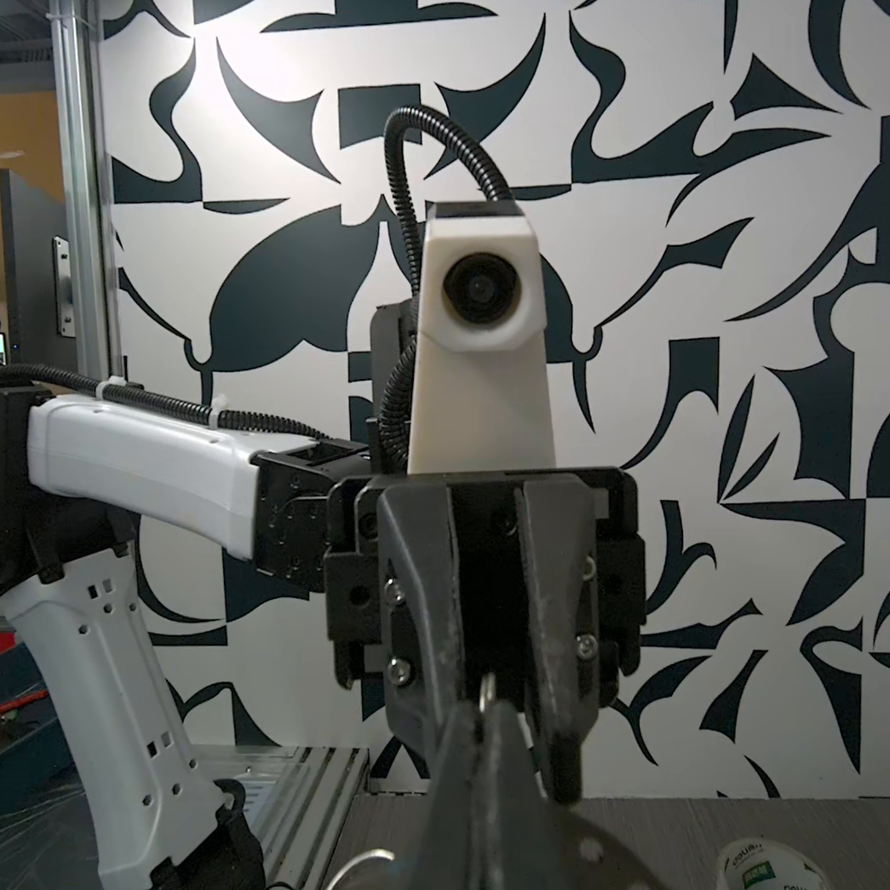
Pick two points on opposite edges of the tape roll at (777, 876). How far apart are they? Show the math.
Real size ~ 8.6 cm
Edges: (714, 872), (823, 872)
Size in the image = 823 - 714 = 109 px
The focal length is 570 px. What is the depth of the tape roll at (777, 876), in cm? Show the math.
Distance from the camera = focal length * real size / size in the image = 570 * 8.6 / 109 = 45.0 cm
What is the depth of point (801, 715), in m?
0.67
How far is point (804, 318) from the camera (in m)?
0.64
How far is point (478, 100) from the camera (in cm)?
64.1
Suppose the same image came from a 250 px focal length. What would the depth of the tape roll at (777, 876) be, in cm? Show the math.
Distance from the camera = focal length * real size / size in the image = 250 * 8.6 / 109 = 19.7 cm
